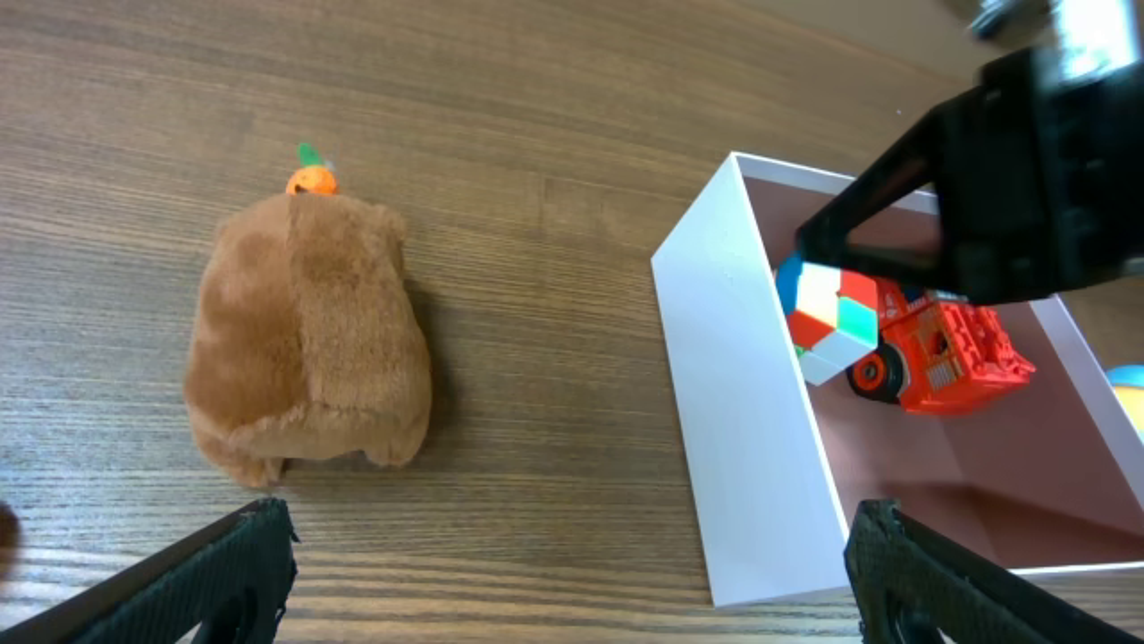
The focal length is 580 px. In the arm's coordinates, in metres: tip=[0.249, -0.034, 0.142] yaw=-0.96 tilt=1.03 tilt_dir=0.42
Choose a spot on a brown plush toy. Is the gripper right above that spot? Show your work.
Brown plush toy: at (308, 372)
Spot straight below the gripper: (442, 608)
Gap right in the picture ≈ -0.058 m
Gap up in the picture ≈ 0.057 m
Picture right, in the arm's axes = (cos(yaw), sin(yaw)) = (cos(-0.96), sin(-0.96)) = (0.574, -0.819)
Picture up, in the arm's axes = (-sin(yaw), cos(yaw)) = (0.819, 0.574)
Move = gap right · picture right + gap up · picture up = -0.058 · (0.574, -0.819) + 0.057 · (0.819, 0.574) = (0.013, 0.080) m
New position = tip + move = (0.249, -0.034) + (0.013, 0.080) = (0.262, 0.046) m
Length of the move = √(0.013² + 0.080²) = 0.081 m
Lined up (within 0.02 m)? 0.081 ≥ 0.02, so no
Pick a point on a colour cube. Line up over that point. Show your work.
Colour cube: at (828, 296)
Spot straight below the gripper: (442, 608)
Gap right in the picture ≈ 0.176 m
Gap up in the picture ≈ 0.150 m
Picture right, in the arm's axes = (cos(yaw), sin(yaw)) = (cos(-0.96), sin(-0.96)) = (0.574, -0.819)
Picture up, in the arm's axes = (-sin(yaw), cos(yaw)) = (0.819, 0.574)
Move = gap right · picture right + gap up · picture up = 0.176 · (0.574, -0.819) + 0.150 · (0.819, 0.574) = (0.224, -0.058) m
New position = tip + move = (0.249, -0.034) + (0.224, -0.058) = (0.473, -0.092) m
Length of the move = √(0.224² + (-0.058)²) = 0.231 m
Lined up already (within 0.02 m)? 0.231 ≥ 0.02, so no
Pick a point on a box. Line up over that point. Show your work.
Box: at (1019, 474)
Spot straight below the gripper: (442, 608)
Gap right in the picture ≈ 0.287 m
Gap up in the picture ≈ 0.070 m
Picture right, in the arm's axes = (cos(yaw), sin(yaw)) = (cos(-0.96), sin(-0.96)) = (0.574, -0.819)
Picture up, in the arm's axes = (-sin(yaw), cos(yaw)) = (0.819, 0.574)
Move = gap right · picture right + gap up · picture up = 0.287 · (0.574, -0.819) + 0.070 · (0.819, 0.574) = (0.222, -0.195) m
New position = tip + move = (0.249, -0.034) + (0.222, -0.195) = (0.471, -0.229) m
Length of the move = √(0.222² + (-0.195)²) = 0.295 m
Lined up already (within 0.02 m)? 0.295 ≥ 0.02, so no
